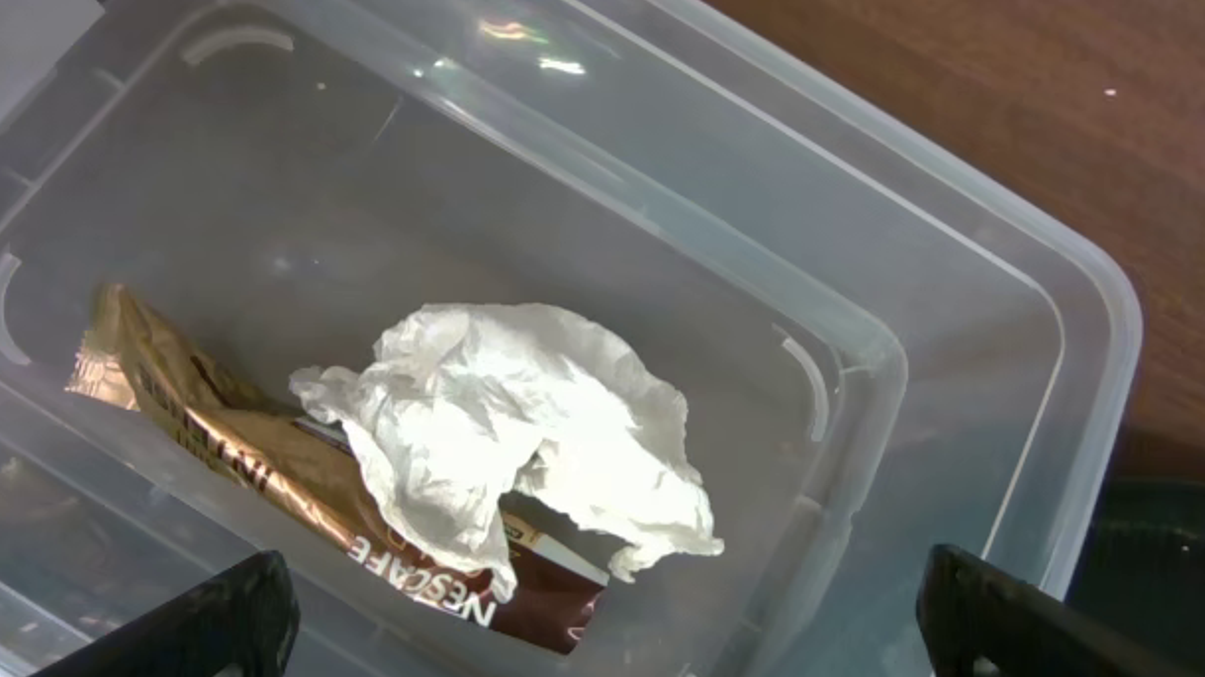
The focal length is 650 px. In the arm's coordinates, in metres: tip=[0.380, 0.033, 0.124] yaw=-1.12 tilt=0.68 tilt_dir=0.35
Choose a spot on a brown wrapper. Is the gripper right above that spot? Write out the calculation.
Brown wrapper: at (143, 371)
Going straight down, the gripper lands at: (577, 540)
Gap right in the picture ≈ -0.129 m
Gap up in the picture ≈ 0.048 m
Picture right, in the arm's axes = (cos(yaw), sin(yaw)) = (cos(-1.12), sin(-1.12)) = (0.436, -0.900)
Picture up, in the arm's axes = (-sin(yaw), cos(yaw)) = (0.900, 0.436)
Move = gap right × picture right + gap up × picture up = -0.129 × (0.436, -0.900) + 0.048 × (0.900, 0.436) = (-0.013, 0.137) m
Target = tip + move = (0.380, 0.033) + (-0.013, 0.137) = (0.367, 0.170) m
Length of the move = √((-0.013)² + 0.137²) = 0.138 m
Lined up (within 0.02 m)? 0.138 ≥ 0.02, so no
